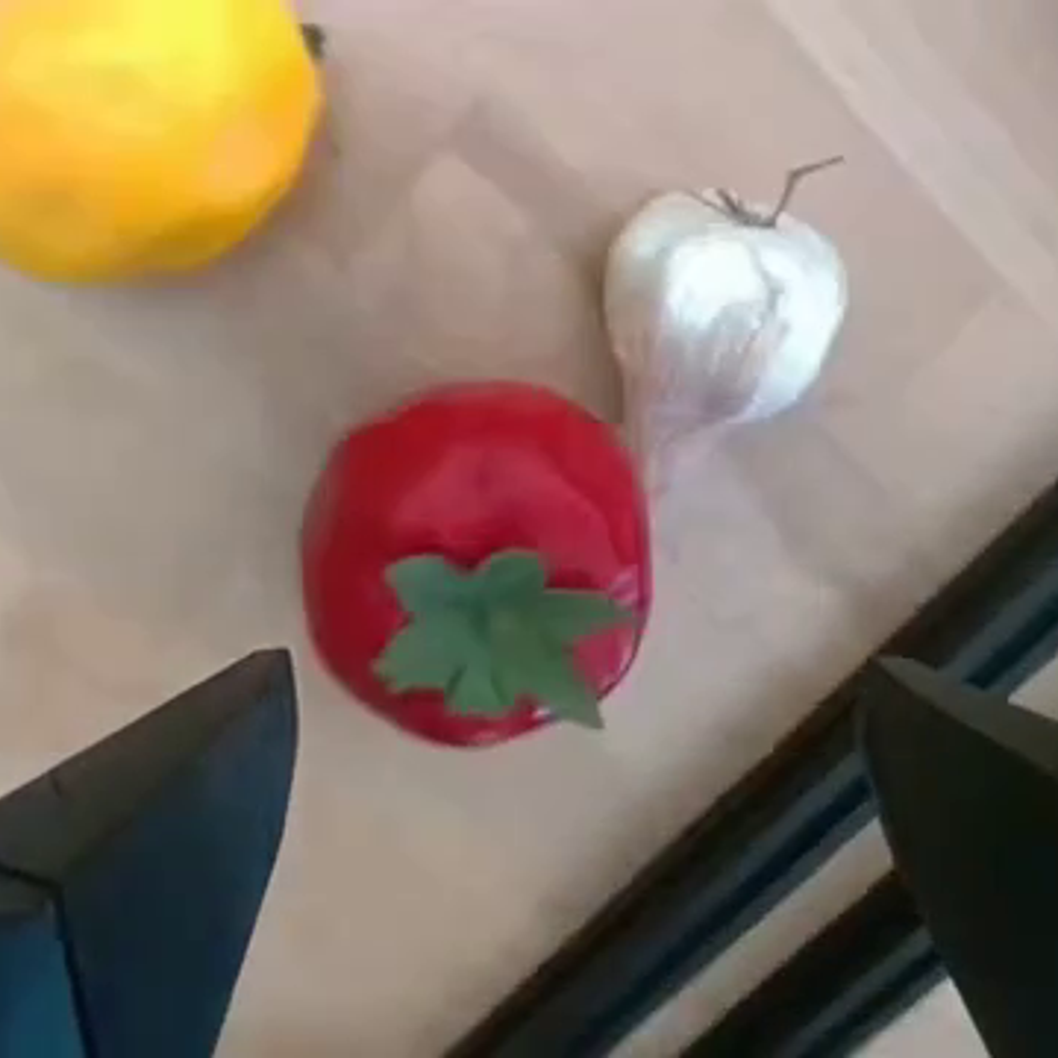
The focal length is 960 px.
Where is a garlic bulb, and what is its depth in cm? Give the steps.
Pixel: (721, 304)
Edges: (638, 209), (771, 417)
Span in the image = √((771 − 638)² + (417 − 209)²) = 247 px
True span ≈ 4.5 cm
Depth = focal length × true span ÷ span in the image = 960 × 4.5 ÷ 247 = 17.5 cm
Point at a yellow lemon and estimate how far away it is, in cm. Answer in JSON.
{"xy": [119, 124], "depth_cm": 14.0}
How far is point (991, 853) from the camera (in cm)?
8.2
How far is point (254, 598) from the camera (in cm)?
21.3
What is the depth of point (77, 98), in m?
0.139
